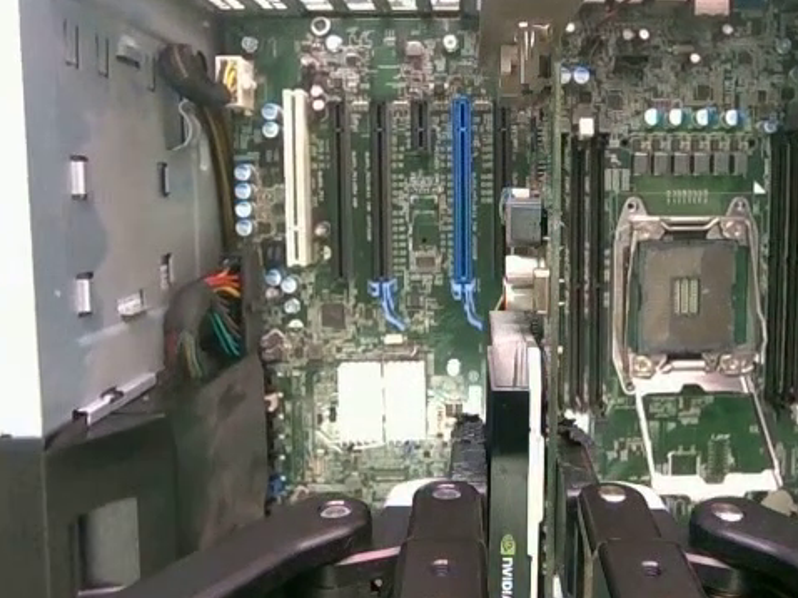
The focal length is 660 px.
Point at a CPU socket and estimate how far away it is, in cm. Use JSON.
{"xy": [685, 304], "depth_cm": 34.2}
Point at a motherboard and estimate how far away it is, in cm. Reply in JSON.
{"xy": [396, 171], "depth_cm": 33.4}
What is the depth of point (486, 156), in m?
0.335
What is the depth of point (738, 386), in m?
0.336
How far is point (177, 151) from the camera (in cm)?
28.6
